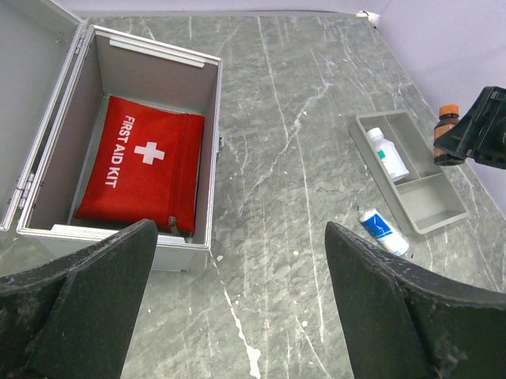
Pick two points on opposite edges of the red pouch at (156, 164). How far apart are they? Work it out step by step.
True span ≈ 12.4 cm
Endpoints: (96, 157), (196, 170)
Span in pixels = √((196 - 96)² + (170 - 157)²) = 101 px
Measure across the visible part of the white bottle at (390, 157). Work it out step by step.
True span ≈ 10.3 cm
Endpoints: (374, 128), (402, 179)
Span in pixels = √((402 - 374)² + (179 - 128)²) = 58 px
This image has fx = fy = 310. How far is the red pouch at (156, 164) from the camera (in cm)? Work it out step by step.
Depth = focal length × true span / span in pixels = 310 × 12.4 / 101 = 38.1 cm
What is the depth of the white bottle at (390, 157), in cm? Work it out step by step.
Depth = focal length × true span / span in pixels = 310 × 10.3 / 58 = 55.1 cm
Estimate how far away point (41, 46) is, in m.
0.340
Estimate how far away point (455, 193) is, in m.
0.564
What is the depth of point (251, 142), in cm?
50.5
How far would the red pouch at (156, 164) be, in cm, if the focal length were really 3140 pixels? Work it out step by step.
Depth = focal length × true span / span in pixels = 3140 × 12.4 / 101 = 385.5 cm
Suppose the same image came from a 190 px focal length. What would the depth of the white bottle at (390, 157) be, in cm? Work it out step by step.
Depth = focal length × true span / span in pixels = 190 × 10.3 / 58 = 33.7 cm
